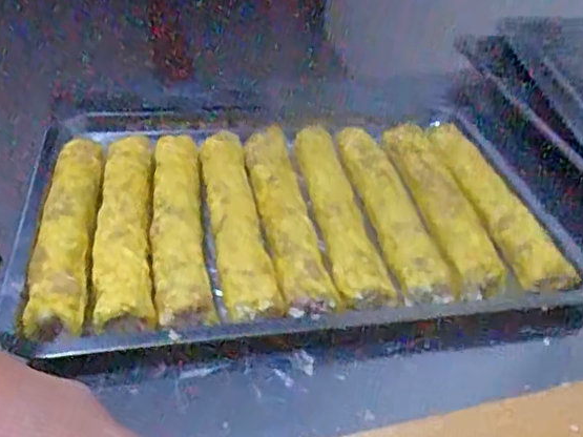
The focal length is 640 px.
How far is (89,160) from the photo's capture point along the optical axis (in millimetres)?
560

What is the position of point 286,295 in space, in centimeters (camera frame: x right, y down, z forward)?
(-0.4, 5.3, 43.9)

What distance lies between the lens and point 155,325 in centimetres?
41.7

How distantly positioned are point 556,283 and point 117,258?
0.327 m

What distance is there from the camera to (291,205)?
526mm

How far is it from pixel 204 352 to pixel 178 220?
0.127 metres

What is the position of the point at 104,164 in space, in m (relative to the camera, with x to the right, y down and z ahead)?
(-0.159, -0.046, 0.553)

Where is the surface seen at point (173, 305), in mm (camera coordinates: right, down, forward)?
(-78, 57, 428)

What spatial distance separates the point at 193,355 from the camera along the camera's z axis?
41.3 centimetres

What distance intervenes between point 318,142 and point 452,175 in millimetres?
125

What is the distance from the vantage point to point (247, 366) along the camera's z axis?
41.4 cm

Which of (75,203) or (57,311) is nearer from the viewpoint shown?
(57,311)

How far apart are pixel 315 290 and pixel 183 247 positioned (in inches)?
4.16

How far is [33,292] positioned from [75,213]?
0.283 feet

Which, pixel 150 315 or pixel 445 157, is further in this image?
pixel 445 157

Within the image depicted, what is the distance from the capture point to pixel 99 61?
617 mm

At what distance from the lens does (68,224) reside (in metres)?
0.482

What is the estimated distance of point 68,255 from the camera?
0.457m

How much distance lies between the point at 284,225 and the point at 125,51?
0.752 feet

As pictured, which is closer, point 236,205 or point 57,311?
point 57,311

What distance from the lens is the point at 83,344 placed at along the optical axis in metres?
0.408

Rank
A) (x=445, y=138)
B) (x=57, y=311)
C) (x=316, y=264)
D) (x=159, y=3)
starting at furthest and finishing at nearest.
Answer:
(x=445, y=138) > (x=159, y=3) > (x=316, y=264) > (x=57, y=311)

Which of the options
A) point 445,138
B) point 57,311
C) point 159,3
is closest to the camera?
point 57,311
